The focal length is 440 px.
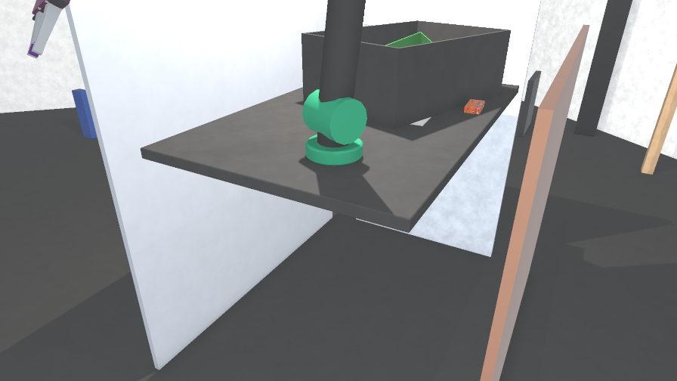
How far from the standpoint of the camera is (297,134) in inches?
47.48

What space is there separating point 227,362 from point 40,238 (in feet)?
4.56

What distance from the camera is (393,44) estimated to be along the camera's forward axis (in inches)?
61.49

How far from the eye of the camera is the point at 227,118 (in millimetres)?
1329

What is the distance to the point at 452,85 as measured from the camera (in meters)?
1.38

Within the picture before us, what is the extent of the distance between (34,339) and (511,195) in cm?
252.2

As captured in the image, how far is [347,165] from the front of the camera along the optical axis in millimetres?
1014

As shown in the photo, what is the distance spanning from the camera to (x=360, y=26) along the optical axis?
937mm

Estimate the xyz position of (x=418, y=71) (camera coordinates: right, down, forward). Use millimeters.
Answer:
(225, -333, 1237)

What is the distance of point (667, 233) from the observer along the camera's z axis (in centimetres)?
235.2

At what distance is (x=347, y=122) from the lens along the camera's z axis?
985 millimetres

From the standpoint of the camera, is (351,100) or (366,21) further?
(366,21)

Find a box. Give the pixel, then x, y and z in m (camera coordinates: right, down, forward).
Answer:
(474, 106), at (0.424, -0.261, 1.383)

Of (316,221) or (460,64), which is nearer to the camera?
(460,64)

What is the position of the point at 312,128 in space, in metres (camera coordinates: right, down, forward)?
(-0.061, -0.147, 1.040)

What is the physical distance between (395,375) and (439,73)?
100.9 cm

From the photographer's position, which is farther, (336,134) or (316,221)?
(316,221)

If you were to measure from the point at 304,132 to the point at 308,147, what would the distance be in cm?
20.0
